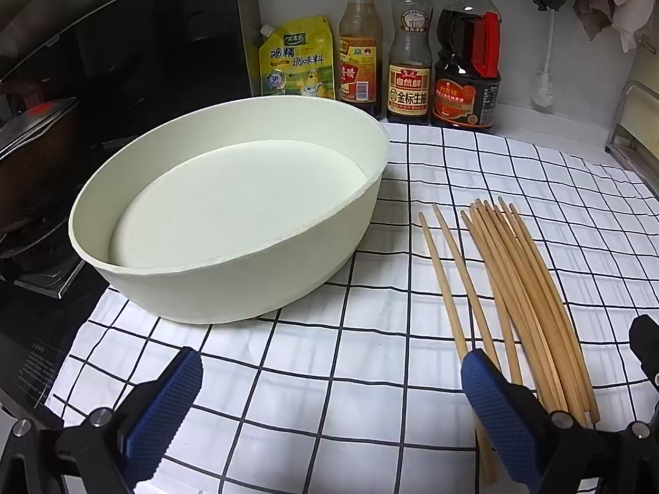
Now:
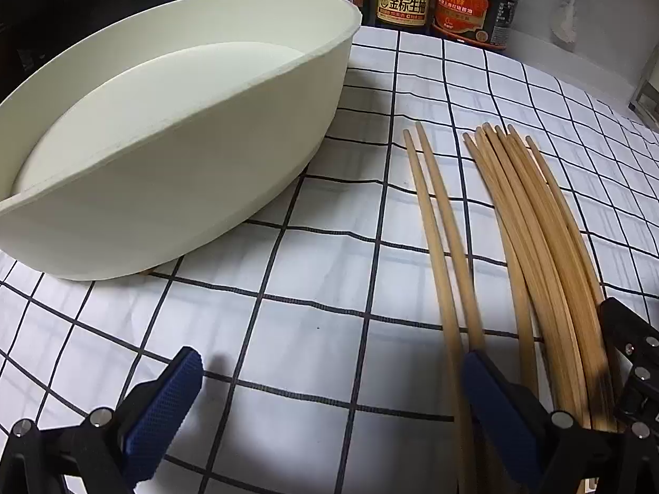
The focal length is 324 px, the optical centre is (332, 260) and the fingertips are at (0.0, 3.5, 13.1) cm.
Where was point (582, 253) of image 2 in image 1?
[550, 285]
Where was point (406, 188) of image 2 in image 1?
[424, 255]
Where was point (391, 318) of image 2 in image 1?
[422, 336]
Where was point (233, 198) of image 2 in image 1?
[317, 270]
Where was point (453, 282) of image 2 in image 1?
[459, 312]
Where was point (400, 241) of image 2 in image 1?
[423, 290]
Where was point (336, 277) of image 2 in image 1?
[386, 314]
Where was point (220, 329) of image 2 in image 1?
[317, 350]
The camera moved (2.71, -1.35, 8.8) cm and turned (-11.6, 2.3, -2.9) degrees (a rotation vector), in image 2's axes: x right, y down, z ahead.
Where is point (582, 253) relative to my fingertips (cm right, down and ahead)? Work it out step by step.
Same point in image 1: (550, 285)
Lens distortion: too large to triangulate
Depth by eye ≈ 15.2 cm
Right of the camera ≈ 15.1 cm
Down from the camera ≈ -0.4 cm
Offset = (right, down, depth) - fingertips = (15.1, -0.4, 15.2) - (0.0, 3.5, 13.1) = (15.1, -3.9, 2.1) cm
Between the fingers? no
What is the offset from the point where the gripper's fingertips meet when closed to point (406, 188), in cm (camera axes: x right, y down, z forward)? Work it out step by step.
Same point in image 1: (424, 255)
Lens distortion: small
With the camera's turn undone = (424, 255) rotated by (11.6, -2.3, 2.9) degrees = (414, 193)
Parallax in x = 414 - 406 = 8 px, too small to triangulate
Depth by eye ≈ 17.7 cm
Right of the camera ≈ 4.2 cm
Down from the camera ≈ -4.1 cm
Offset = (right, down, depth) - fingertips = (4.2, -4.1, 17.7) - (0.0, 3.5, 13.1) = (4.2, -7.6, 4.6) cm
Between the fingers? no
